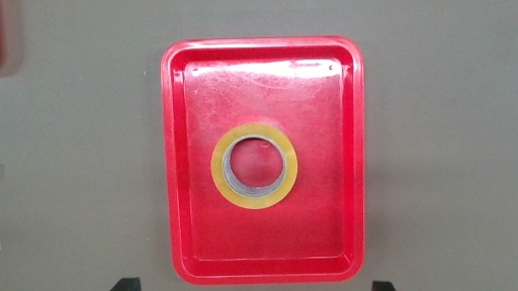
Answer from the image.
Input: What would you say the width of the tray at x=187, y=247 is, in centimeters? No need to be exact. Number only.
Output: 26
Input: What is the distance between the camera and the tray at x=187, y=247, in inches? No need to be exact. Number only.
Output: 22
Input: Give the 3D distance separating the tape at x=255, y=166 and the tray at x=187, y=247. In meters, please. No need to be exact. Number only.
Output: 0.15
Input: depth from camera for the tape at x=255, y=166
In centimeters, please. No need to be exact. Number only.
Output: 55
